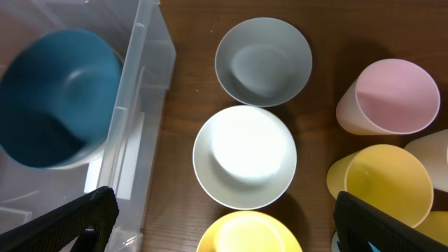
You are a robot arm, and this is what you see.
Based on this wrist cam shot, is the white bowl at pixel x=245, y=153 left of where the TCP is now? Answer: No
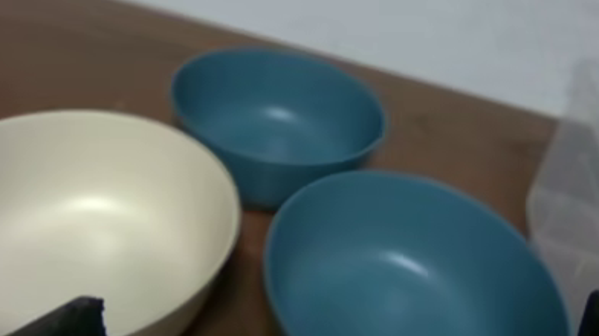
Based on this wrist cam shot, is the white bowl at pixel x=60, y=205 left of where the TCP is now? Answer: Yes
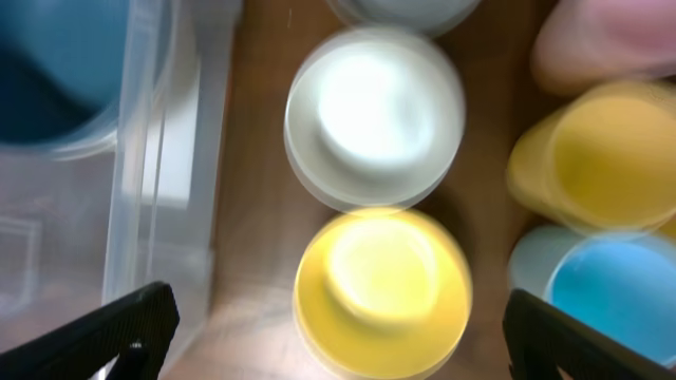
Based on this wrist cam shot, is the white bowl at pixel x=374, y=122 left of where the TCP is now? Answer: No
